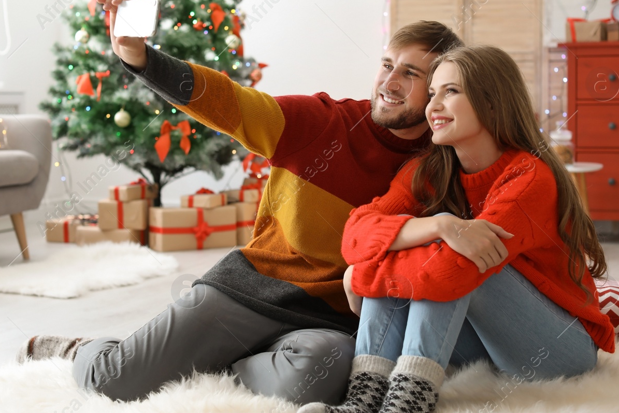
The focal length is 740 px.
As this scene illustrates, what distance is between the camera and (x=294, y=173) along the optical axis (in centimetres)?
147

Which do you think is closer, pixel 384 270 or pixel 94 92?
pixel 384 270

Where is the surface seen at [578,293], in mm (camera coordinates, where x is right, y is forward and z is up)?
(491, 1364, -159)

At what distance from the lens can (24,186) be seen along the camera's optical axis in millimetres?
3175

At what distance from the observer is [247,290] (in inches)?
57.6

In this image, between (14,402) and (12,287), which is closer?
(14,402)

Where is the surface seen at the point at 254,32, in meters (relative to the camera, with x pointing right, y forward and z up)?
(-0.34, 4.47, 1.06)

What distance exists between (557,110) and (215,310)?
3076mm

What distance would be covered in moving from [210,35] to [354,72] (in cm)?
115

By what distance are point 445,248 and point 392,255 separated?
10 cm

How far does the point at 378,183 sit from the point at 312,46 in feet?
9.82

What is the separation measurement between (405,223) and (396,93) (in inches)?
12.4

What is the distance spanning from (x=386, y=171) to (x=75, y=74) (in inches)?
91.5

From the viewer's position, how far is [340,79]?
14.3 feet

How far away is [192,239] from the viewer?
11.2 feet

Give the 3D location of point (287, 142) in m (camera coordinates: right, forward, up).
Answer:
(-0.04, 1.47, 0.13)

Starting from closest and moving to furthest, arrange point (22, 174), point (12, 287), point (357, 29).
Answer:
point (12, 287)
point (22, 174)
point (357, 29)

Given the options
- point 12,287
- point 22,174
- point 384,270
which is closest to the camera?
point 384,270

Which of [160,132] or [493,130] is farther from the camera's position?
[160,132]

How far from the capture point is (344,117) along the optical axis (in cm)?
153

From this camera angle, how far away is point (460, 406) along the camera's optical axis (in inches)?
51.8

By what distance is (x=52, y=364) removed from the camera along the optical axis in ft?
5.25

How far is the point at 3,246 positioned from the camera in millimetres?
3517
